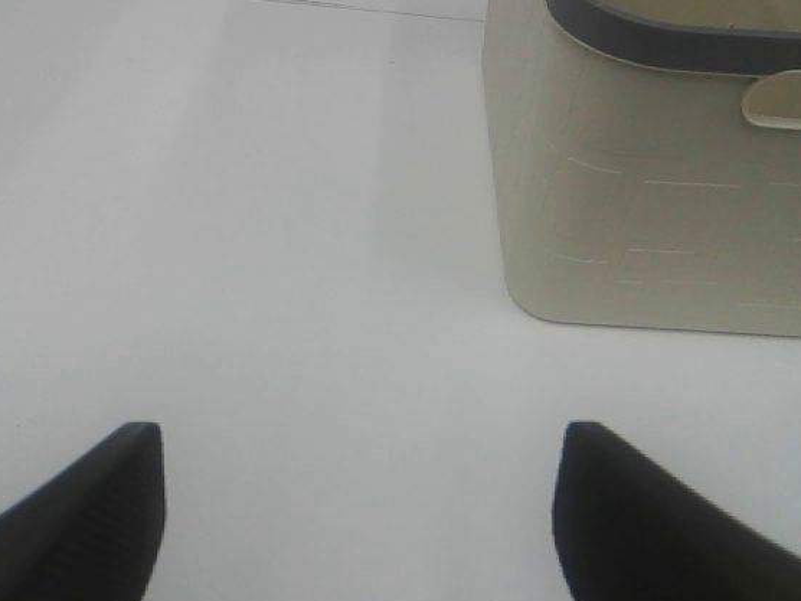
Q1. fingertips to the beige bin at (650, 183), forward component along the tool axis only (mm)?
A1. 240 mm

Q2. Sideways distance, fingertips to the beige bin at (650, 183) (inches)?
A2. right 5.7 in

